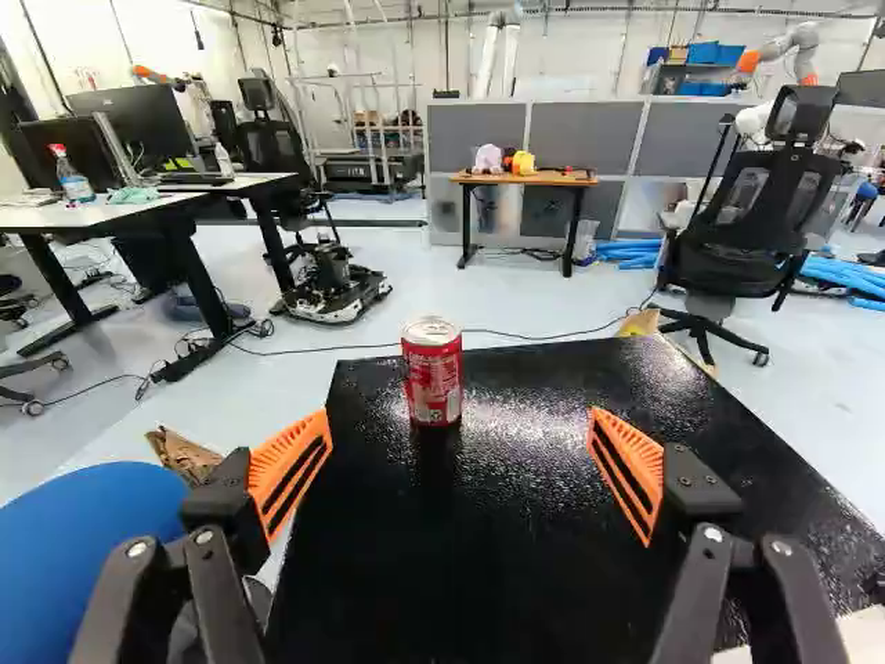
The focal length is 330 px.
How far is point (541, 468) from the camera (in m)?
0.308
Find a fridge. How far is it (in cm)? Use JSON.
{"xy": [512, 555], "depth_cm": 24.7}
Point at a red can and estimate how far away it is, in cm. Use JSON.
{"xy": [433, 376], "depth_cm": 30.9}
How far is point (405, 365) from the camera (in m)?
0.317
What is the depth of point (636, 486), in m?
0.133
